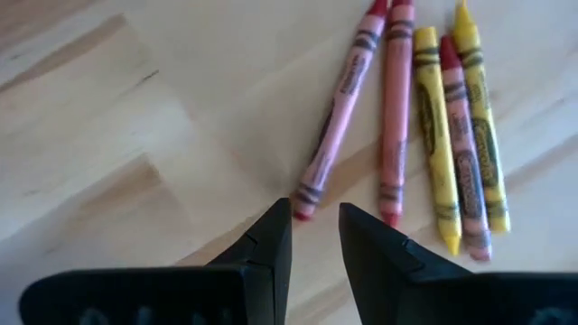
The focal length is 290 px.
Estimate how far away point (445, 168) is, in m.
0.114
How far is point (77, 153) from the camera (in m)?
0.109
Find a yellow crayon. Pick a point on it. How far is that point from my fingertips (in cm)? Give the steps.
Where the fingertips would meet: at (322, 212), depth ≈ 10.9 cm
Yellow crayon: at (426, 53), depth ≈ 10.8 cm
Forward = object depth − fingertip depth = 10.8 − 10.9 = -0.1 cm
Right of the fingertips ≈ 3.9 cm
Down from the fingertips ≈ -5.9 cm
Distance = √(forward² + right² + down²) = √((-0.1)² + 3.9² + (-5.9)²) = 7.1 cm
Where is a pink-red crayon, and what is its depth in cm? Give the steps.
Location: (476, 237)
Edges: (452, 41), (479, 260)
Span in the image = √((479 − 452)² + (260 − 41)²) = 221 px
Physical span ≈ 8.9 cm
Distance = focal length × physical span ÷ span in the image = 290 × 8.9 ÷ 221 = 11.7 cm
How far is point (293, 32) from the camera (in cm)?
11.0
